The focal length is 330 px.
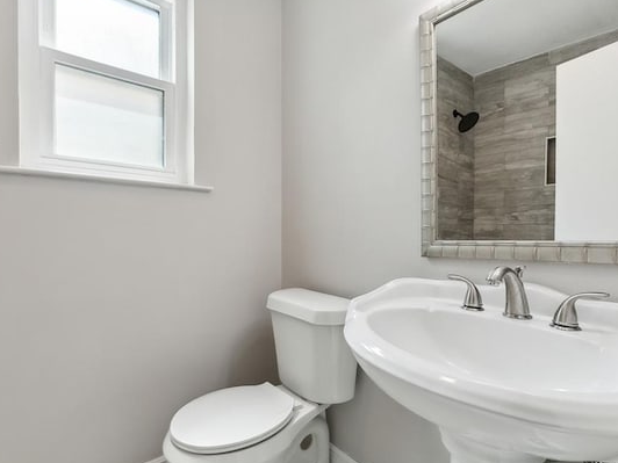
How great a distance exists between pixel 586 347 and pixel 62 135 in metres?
1.64

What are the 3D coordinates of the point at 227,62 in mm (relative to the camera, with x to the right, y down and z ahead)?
(-363, -756, 1495)

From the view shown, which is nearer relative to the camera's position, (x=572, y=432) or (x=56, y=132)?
(x=572, y=432)

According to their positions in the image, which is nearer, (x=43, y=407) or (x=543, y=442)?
(x=543, y=442)

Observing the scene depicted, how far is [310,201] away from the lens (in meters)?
1.49

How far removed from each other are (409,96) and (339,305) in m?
0.75

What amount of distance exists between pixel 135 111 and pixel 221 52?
452mm

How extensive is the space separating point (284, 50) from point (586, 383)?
1.71 meters

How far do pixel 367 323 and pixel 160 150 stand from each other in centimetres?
115

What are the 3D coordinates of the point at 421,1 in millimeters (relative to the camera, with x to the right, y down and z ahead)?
(360, -735, 1055)

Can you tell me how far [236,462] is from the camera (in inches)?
36.5

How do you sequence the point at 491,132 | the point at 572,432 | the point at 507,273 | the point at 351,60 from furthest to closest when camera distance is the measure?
the point at 351,60 → the point at 491,132 → the point at 507,273 → the point at 572,432

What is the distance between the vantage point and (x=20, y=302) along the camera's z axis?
106cm

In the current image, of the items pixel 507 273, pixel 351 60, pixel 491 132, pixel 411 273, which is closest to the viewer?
pixel 507 273

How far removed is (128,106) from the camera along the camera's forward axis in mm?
1358

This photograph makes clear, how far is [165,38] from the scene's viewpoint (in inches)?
56.8

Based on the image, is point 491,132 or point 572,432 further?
point 491,132

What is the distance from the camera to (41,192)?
109cm

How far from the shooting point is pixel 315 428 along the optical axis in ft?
4.20

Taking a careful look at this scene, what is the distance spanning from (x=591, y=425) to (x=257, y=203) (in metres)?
1.39

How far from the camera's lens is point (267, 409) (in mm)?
1108

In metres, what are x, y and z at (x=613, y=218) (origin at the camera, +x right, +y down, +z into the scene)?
(0.67, -0.03, 0.71)

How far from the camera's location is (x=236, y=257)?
4.95ft
